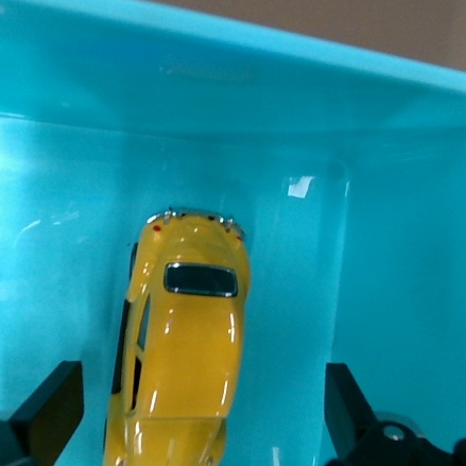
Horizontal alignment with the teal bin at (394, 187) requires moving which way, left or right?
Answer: Right.
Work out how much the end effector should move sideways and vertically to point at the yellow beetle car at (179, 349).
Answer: Left 1 cm; up 2 cm.
